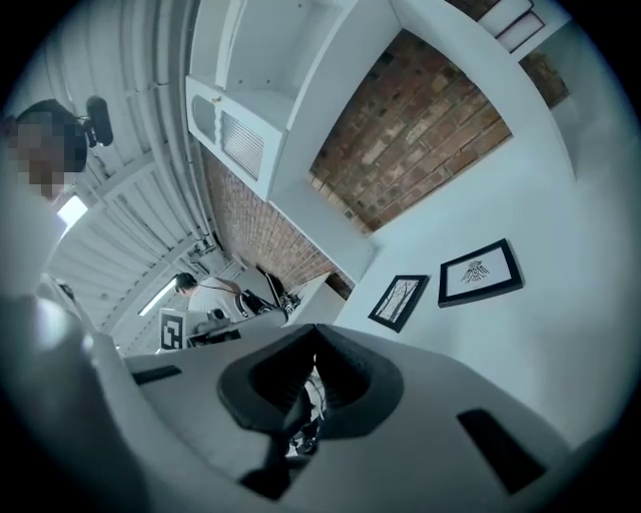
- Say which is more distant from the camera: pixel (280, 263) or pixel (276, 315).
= pixel (280, 263)
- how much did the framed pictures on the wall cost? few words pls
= Can't tell from a photo.
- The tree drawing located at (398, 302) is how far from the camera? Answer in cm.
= 34.0
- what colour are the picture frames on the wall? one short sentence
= The picture frames are black.
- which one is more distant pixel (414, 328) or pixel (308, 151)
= pixel (308, 151)
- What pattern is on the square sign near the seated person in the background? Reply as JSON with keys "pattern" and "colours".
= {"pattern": "blocky square marker", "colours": ["black", "white"]}
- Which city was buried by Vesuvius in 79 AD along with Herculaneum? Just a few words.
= Pompeii, in Roman Italy
